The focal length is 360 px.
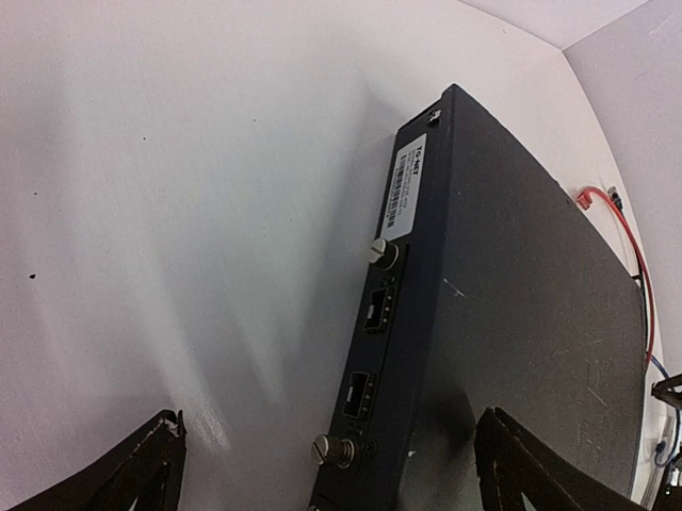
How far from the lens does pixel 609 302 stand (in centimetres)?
17.0

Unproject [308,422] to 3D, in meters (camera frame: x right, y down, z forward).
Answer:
(-0.008, 0.059, 0.114)

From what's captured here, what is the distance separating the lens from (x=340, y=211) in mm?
142

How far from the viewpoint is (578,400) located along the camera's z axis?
12.6 cm

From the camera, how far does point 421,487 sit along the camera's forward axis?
0.252 ft

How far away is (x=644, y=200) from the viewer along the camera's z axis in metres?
0.459

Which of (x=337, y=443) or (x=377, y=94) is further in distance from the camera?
(x=377, y=94)

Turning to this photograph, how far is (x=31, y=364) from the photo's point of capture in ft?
0.249

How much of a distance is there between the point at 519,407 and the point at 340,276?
8.1 centimetres

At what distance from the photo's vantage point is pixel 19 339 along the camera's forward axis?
7.6cm

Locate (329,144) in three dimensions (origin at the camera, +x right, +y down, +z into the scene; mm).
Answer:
(0, -44, 148)

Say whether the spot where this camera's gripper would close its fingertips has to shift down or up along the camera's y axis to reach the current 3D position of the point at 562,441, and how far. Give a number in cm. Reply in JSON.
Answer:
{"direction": "down", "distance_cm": 2.6}

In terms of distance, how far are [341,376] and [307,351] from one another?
0.63 inches

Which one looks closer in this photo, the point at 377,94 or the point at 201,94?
the point at 201,94

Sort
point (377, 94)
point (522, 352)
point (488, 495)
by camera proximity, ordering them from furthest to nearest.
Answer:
1. point (377, 94)
2. point (522, 352)
3. point (488, 495)

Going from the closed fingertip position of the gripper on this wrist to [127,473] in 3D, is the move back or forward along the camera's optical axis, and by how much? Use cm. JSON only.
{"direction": "back", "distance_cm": 3.1}

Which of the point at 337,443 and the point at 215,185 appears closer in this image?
the point at 337,443

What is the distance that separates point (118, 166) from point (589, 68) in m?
0.694

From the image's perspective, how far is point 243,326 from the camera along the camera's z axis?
112 millimetres

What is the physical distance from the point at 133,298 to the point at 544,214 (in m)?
0.164

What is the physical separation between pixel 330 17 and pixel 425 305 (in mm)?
162

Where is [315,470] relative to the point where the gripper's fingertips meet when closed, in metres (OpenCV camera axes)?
(-0.005, 0.024, 0.017)

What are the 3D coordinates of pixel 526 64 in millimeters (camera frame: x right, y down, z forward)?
(213, -201, 319)

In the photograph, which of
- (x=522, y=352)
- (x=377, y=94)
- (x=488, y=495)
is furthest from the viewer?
(x=377, y=94)

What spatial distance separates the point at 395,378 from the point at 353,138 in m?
0.104

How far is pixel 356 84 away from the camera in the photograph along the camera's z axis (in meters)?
0.166

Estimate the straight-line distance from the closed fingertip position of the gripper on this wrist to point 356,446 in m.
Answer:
0.009
